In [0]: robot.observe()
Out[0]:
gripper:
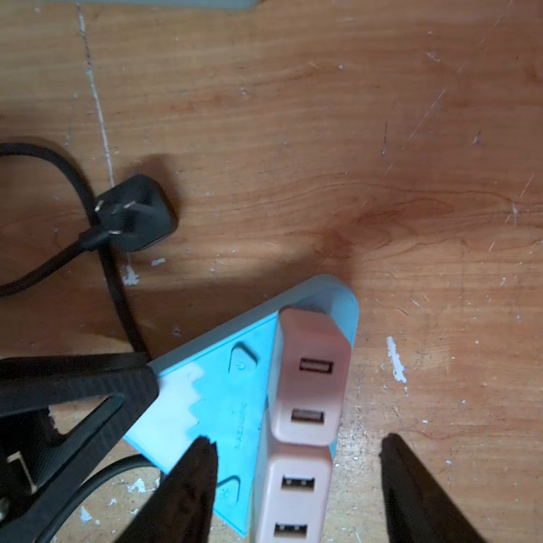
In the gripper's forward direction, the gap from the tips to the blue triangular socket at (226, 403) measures 5.2 cm.
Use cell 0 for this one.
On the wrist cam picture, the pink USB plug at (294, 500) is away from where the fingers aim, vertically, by 3.8 cm down.
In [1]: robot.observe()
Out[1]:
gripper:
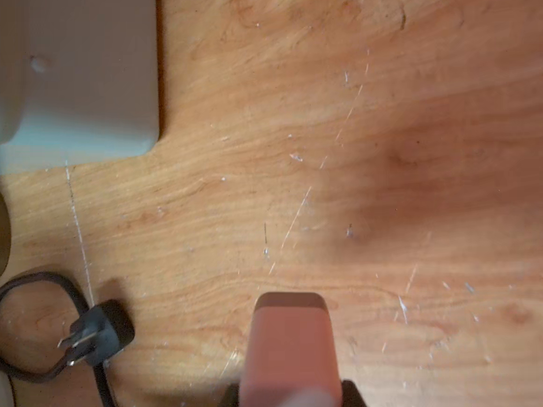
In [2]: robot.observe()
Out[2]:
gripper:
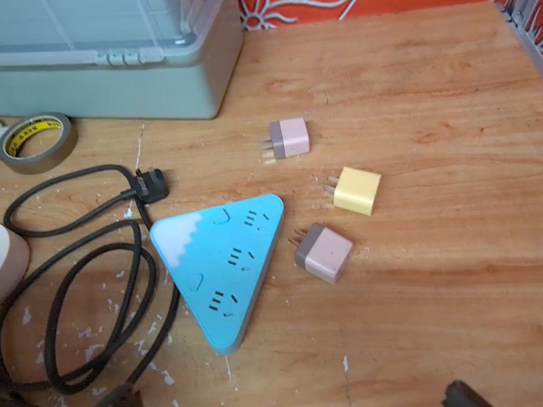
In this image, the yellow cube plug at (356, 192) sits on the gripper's right.
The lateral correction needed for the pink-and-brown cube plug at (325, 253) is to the right.
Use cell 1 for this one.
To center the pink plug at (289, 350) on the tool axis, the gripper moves 0.1 cm to the left and 2.5 cm up.
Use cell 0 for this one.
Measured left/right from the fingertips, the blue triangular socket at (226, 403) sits 3.6 cm to the left.
